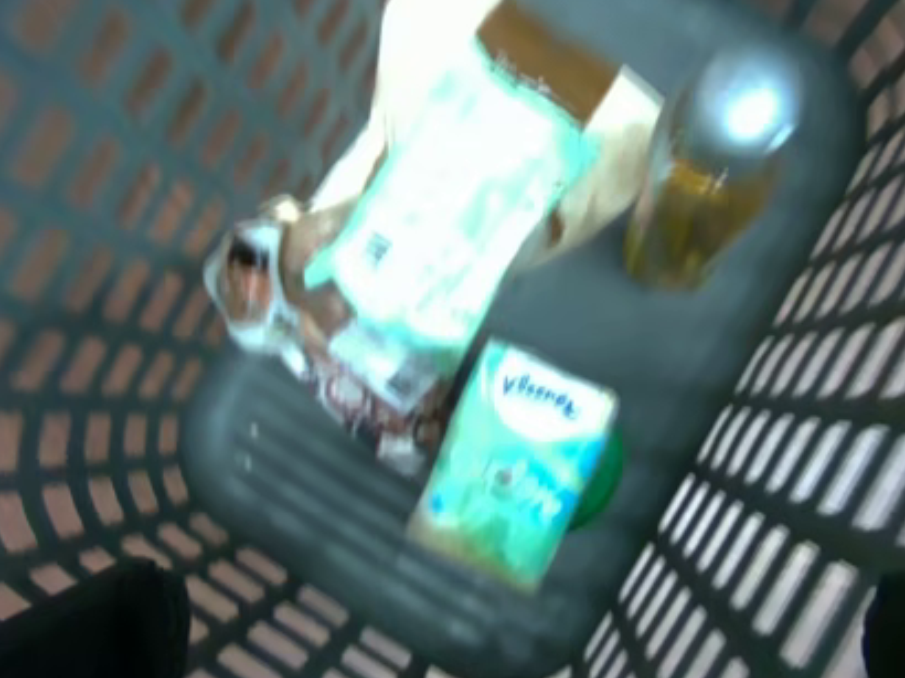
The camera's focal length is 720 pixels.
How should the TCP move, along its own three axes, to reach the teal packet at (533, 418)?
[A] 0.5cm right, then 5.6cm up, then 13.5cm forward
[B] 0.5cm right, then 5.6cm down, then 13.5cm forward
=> [B] 0.5cm right, then 5.6cm down, then 13.5cm forward
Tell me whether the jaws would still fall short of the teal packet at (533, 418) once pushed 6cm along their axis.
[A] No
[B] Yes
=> [B] Yes
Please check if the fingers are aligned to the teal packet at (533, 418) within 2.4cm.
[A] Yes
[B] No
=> [B] No
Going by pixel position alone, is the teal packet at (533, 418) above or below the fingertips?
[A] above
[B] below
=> [A] above
